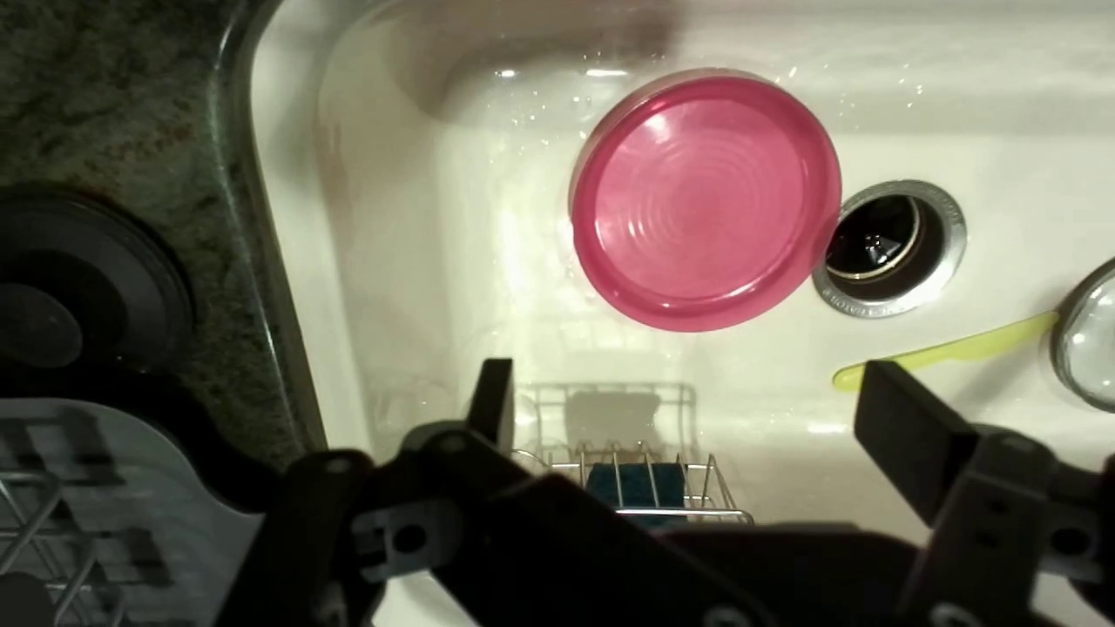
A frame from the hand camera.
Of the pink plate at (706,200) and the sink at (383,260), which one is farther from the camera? pink plate
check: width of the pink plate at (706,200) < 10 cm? No
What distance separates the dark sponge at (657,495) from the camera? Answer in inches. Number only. 16.8
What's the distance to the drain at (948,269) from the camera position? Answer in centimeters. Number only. 48.6
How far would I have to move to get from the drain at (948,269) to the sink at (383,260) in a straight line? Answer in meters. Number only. 0.415
